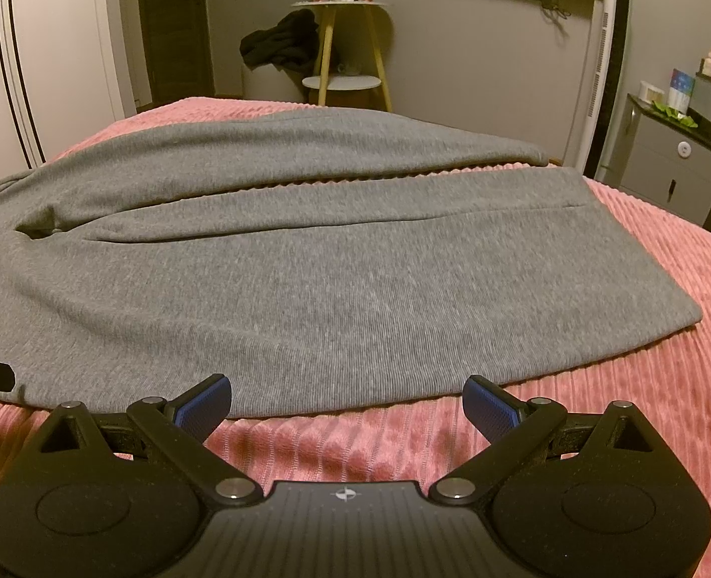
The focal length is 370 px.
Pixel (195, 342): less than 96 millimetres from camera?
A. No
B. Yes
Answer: A
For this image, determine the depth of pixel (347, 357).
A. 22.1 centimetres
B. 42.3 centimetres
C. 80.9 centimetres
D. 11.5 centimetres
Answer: A
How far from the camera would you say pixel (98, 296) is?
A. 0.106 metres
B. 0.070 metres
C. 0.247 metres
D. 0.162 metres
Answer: C
